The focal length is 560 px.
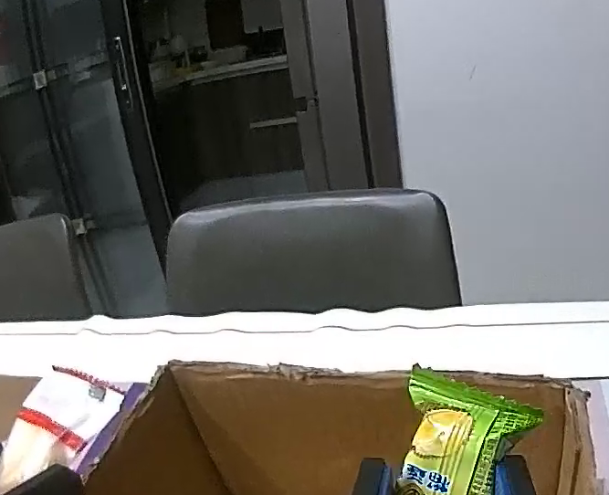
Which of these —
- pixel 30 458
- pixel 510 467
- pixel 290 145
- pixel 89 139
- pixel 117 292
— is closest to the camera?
pixel 510 467

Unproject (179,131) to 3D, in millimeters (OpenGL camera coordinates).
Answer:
(-837, 762, -3591)

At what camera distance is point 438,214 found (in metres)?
0.630

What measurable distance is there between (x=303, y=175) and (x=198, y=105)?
847mm

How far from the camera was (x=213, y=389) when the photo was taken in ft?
1.048

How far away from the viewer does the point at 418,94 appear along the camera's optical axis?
1.251 meters

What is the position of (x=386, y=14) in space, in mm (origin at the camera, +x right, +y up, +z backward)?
(160, 529, -1189)

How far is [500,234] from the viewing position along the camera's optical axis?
1.341 m

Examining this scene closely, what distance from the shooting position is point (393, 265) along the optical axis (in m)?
0.644

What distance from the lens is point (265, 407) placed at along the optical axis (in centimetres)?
31.3

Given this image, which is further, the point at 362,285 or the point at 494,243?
the point at 494,243

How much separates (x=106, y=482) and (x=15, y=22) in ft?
5.844

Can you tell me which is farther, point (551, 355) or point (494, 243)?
point (494, 243)

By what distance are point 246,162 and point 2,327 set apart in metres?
2.829

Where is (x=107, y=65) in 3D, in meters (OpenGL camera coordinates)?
(-0.610, 0.546, -1.562)

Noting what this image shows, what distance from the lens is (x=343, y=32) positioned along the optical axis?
52.80 inches

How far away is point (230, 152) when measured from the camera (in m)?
3.579

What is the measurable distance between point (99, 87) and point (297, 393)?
5.099 ft

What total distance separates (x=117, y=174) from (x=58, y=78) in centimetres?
37.8

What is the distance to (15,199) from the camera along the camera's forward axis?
6.118ft

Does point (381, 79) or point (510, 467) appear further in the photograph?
point (381, 79)

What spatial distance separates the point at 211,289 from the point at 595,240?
101.0cm

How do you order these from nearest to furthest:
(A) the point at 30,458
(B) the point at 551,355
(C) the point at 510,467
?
(C) the point at 510,467 < (A) the point at 30,458 < (B) the point at 551,355
